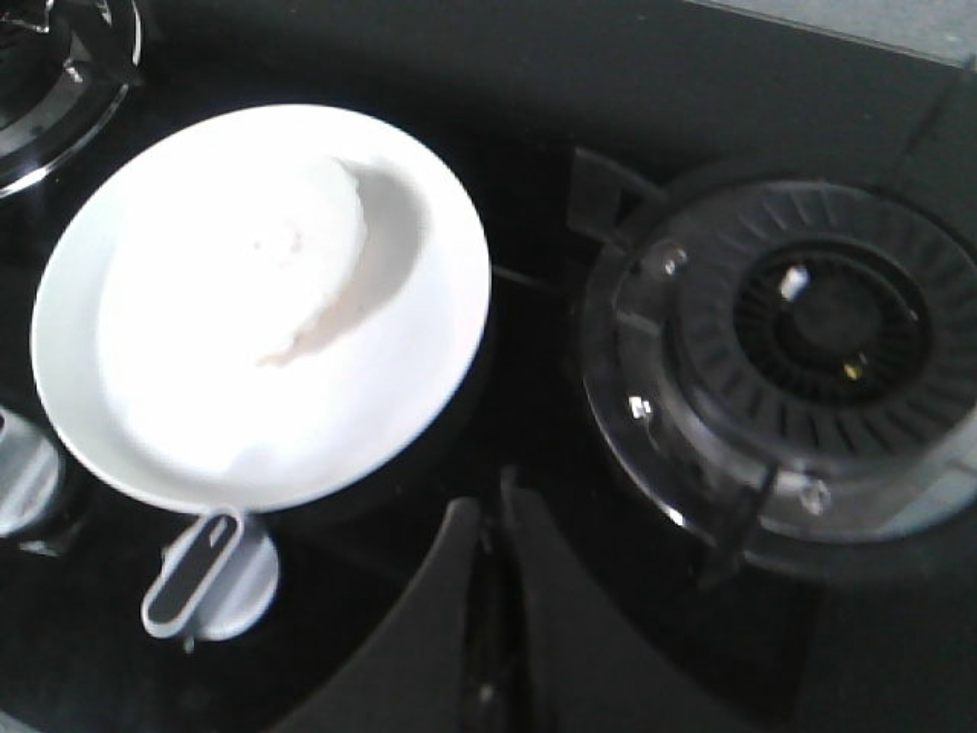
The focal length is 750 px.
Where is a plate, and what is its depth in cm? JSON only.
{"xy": [403, 382], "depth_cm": 29.8}
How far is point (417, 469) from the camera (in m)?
0.290
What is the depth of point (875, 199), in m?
0.294
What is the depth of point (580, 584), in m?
0.086
